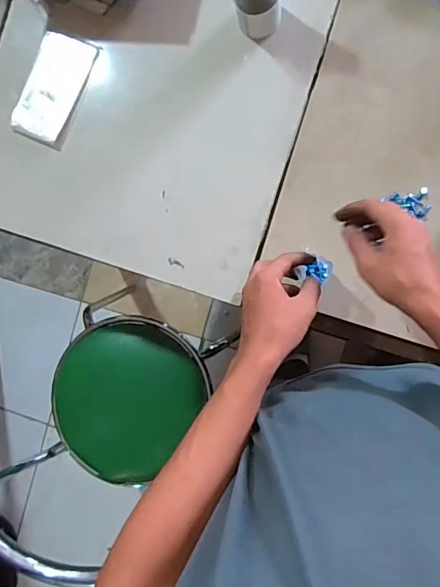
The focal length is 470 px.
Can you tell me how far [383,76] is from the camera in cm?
62.6

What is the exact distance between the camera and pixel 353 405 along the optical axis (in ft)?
1.459

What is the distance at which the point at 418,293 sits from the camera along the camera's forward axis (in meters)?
0.437

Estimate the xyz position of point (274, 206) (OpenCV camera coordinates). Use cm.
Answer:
(7.5, -11.9, 64.8)

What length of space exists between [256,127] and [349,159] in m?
0.136

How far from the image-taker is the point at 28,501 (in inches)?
61.10

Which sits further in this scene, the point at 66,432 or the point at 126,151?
the point at 66,432

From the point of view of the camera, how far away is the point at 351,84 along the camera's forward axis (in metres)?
0.634

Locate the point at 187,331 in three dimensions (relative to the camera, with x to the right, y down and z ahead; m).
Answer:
(-0.099, 0.116, 1.448)

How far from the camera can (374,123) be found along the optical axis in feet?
2.063

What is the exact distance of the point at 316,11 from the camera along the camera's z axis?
0.638 metres

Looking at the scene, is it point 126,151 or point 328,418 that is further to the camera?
point 126,151

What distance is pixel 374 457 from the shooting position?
34.0cm

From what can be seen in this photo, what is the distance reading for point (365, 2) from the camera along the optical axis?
625mm

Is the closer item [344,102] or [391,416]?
[391,416]

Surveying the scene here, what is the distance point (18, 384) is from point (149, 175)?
1133mm

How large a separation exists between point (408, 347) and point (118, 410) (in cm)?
64.4

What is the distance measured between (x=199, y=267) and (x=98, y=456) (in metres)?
0.548

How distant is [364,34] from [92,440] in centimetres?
89.0

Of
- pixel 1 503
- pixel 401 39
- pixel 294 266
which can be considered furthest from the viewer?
pixel 1 503

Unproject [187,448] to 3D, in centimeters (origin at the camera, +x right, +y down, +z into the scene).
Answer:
(-2.8, 13.7, 42.2)

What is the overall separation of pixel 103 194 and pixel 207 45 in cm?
26.0

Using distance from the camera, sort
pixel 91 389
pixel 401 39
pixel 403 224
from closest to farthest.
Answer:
pixel 403 224 < pixel 401 39 < pixel 91 389
